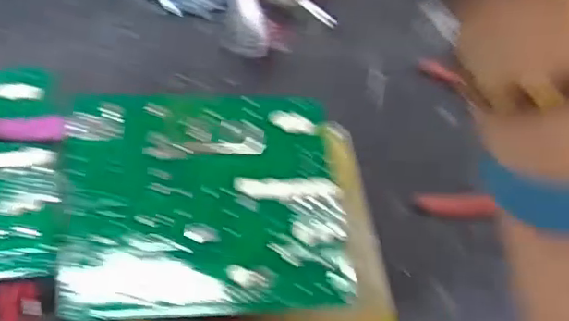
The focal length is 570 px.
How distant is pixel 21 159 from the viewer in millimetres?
300

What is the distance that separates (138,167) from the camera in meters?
0.306

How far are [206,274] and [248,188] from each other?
5.2 cm

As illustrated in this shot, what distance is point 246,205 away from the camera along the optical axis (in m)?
0.315

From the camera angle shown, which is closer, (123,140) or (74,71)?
(123,140)

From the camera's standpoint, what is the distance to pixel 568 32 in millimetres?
153

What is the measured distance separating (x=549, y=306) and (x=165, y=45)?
305 mm

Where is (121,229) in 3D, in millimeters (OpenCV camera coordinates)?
(-87, 37, 296)

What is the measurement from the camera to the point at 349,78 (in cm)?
44.3

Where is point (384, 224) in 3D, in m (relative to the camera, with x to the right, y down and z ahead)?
(0.066, 0.043, 0.424)

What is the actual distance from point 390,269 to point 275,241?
131mm

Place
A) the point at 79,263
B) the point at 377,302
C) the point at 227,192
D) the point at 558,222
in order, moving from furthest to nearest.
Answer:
1. the point at 377,302
2. the point at 227,192
3. the point at 79,263
4. the point at 558,222

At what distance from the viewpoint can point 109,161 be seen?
0.992 feet

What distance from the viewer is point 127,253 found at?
29.4cm

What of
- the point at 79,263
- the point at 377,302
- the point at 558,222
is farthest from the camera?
the point at 377,302

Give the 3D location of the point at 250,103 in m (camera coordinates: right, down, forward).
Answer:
(-0.022, -0.035, 0.342)

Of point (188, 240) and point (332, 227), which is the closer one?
point (188, 240)

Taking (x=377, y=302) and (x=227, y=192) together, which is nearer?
(x=227, y=192)

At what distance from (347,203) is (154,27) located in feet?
0.638

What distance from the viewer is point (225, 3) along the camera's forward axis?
1.406ft

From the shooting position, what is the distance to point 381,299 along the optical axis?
39.7 centimetres

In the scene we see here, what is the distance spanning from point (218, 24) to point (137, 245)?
7.83 inches

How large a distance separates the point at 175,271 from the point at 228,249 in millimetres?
31
